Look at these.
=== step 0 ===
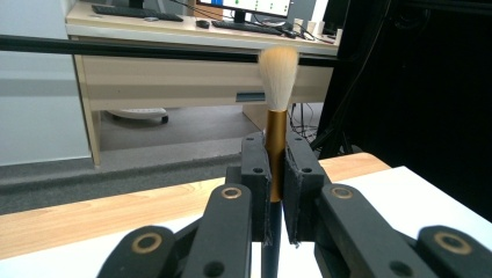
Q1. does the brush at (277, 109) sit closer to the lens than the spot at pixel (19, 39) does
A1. yep

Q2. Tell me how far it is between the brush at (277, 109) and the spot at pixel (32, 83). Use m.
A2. 1.300

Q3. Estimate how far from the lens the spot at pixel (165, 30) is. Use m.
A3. 1.132

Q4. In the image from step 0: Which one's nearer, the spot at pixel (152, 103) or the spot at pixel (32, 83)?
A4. spot at pixel (32, 83)

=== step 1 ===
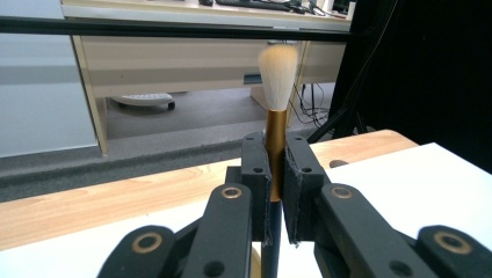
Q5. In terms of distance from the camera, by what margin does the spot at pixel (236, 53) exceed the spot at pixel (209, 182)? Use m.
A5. 0.949

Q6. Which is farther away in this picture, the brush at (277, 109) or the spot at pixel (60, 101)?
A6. spot at pixel (60, 101)

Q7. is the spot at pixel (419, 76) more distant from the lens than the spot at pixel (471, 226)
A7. yep

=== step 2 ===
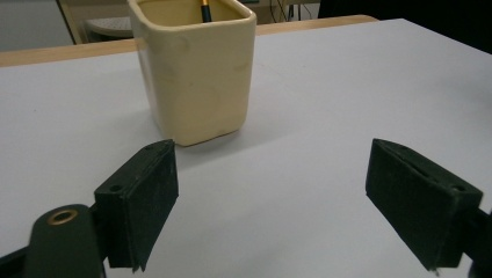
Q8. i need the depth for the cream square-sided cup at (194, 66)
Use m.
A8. 0.175

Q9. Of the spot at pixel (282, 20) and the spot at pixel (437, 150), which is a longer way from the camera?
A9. spot at pixel (282, 20)

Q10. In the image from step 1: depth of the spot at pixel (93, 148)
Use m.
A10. 1.260

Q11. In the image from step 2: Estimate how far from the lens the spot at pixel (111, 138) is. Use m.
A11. 0.231

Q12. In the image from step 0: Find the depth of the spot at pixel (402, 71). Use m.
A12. 1.374

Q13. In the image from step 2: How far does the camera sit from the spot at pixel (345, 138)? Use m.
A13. 0.258

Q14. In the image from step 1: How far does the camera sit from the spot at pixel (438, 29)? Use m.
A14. 1.196

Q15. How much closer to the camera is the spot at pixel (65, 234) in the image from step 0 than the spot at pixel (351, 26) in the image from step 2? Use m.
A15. 0.182

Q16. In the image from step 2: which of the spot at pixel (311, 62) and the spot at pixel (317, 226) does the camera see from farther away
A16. spot at pixel (311, 62)

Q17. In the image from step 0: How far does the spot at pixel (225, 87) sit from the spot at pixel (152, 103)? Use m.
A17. 0.414

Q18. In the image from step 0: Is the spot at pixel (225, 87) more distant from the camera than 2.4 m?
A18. nope

